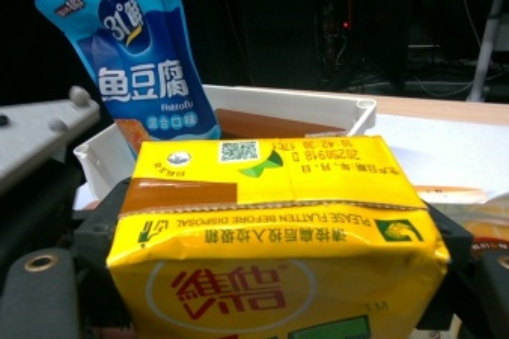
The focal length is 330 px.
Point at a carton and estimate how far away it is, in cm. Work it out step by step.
Position in the image: (279, 258)
Edges: (111, 248), (443, 244)
Apparent size = √((443 - 111)² + (248 - 244)²) = 332 px
Real size ≈ 6.4 cm
Depth = focal length × real size / apparent size = 330 × 6.4 / 332 = 6.4 cm
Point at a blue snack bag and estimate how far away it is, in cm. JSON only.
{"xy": [124, 29], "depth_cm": 32.8}
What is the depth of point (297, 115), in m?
0.38
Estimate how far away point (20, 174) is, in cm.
8.0
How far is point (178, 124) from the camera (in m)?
0.34
